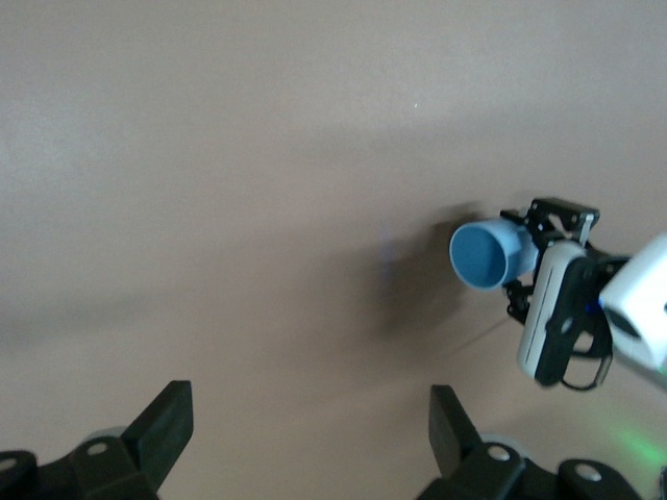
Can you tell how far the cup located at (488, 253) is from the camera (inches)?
about 15.6 in
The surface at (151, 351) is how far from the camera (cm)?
about 43.2 cm
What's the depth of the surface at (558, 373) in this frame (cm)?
about 29.5 cm
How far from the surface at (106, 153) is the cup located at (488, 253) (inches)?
about 14.8 in
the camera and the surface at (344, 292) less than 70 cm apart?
yes
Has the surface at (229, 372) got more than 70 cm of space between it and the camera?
no
